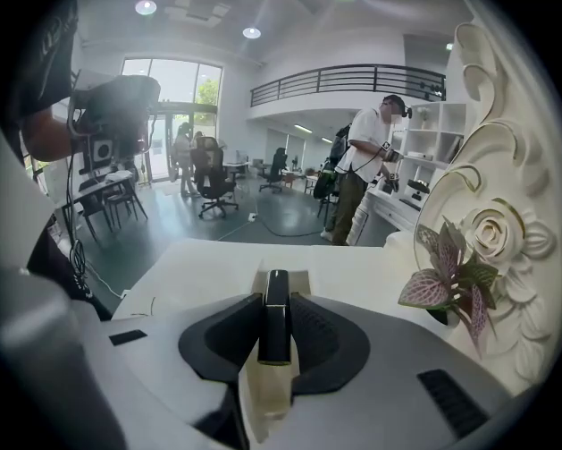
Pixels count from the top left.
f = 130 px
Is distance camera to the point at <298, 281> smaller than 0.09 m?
no
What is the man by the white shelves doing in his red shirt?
His shirt is white, not red; he's working at the white furniture.
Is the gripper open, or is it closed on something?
Closed on a slim black object.
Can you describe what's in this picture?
A gripper holds a slim, shiny black object over a white surface beside an ornate cream frame with a carved rose and a leafy plant, with people, desks and office chairs in a bright room behind.
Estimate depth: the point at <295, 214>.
2.52 m
